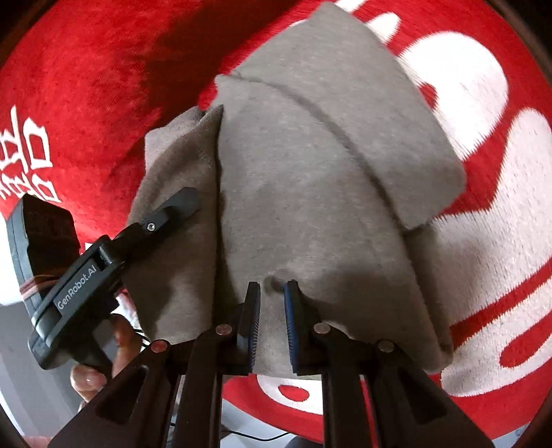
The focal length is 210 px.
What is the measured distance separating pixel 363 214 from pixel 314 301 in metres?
0.046

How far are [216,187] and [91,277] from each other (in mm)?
103

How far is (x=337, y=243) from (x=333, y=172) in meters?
0.031

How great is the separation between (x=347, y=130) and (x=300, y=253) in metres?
0.061

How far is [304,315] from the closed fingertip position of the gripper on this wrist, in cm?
4.8

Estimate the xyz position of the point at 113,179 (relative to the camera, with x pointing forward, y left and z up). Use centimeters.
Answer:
(26.6, 25.7, 8.8)

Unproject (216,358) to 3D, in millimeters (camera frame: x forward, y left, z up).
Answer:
(56, 17, -39)

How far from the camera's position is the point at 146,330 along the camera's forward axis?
0.113 meters

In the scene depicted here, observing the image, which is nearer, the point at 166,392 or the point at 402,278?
the point at 166,392

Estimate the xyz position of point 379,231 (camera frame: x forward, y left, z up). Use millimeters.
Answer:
(74, -42, 1)

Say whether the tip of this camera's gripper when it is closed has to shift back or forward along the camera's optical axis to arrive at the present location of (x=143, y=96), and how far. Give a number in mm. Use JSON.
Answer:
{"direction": "forward", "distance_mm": 47}

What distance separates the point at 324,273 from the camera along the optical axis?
0.299ft

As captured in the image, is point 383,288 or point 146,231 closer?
point 383,288

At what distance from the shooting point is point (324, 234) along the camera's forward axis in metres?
0.091

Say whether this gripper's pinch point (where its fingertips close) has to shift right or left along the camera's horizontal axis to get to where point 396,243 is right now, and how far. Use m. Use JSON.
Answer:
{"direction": "right", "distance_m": 0.046}

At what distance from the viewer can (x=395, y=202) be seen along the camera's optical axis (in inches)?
2.80

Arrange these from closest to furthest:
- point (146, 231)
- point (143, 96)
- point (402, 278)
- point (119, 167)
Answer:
point (402, 278), point (146, 231), point (143, 96), point (119, 167)

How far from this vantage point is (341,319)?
0.085 m

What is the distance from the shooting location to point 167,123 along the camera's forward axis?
0.757ft

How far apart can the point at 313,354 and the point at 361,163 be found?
2.91 inches

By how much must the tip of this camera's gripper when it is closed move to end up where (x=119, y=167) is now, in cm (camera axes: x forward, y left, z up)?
(12.3, 23.3, 13.8)

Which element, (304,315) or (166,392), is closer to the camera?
(166,392)

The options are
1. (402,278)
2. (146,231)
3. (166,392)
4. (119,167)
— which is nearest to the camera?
(166,392)

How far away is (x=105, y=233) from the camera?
40.3 cm

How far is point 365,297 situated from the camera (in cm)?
7.7

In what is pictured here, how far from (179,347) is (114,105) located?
0.869 ft

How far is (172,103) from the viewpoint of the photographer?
20.7 cm
